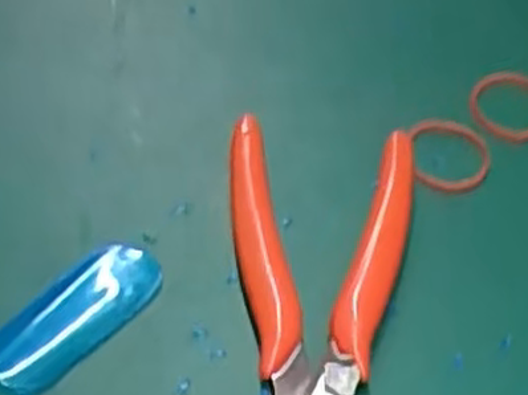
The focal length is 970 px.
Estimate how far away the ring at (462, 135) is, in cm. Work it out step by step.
Edges: (416, 162), (491, 162)
Real size: about 2.5 cm
Apparent size = 491 - 416 = 75 px
Depth = focal length * real size / apparent size = 970 * 2.5 / 75 = 32.3 cm
